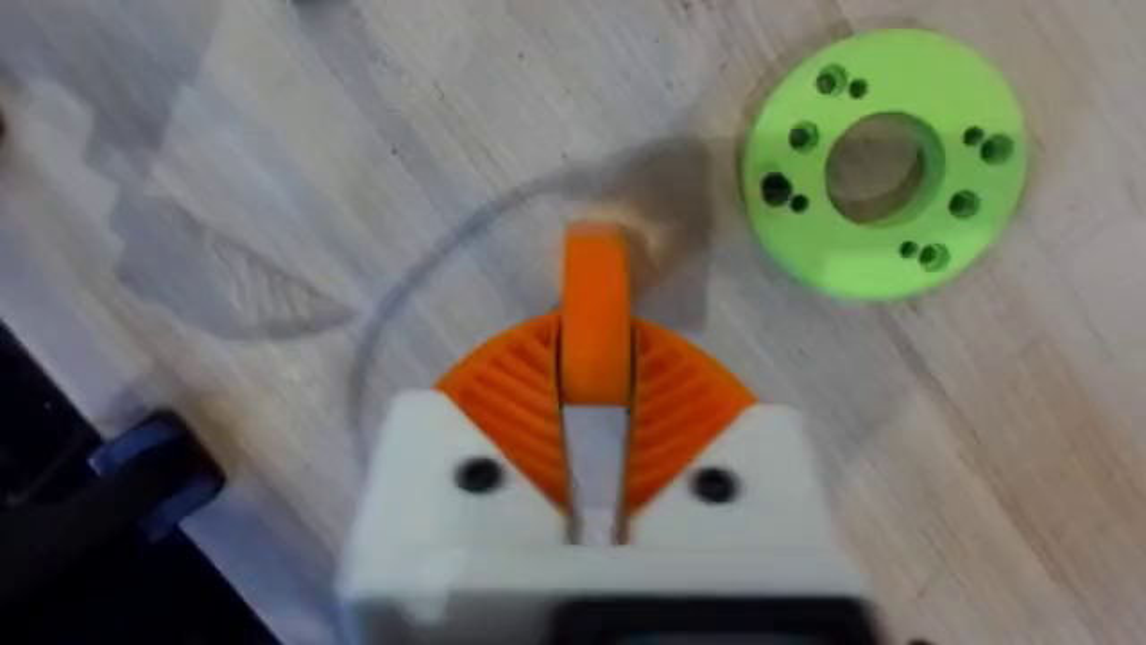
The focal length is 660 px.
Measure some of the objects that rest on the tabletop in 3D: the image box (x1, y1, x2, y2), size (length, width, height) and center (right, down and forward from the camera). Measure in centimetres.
green plastic ring: [741, 29, 1026, 299], [8.7, 8.5, 2.0], [10.4, -5.3, 22.5] cm

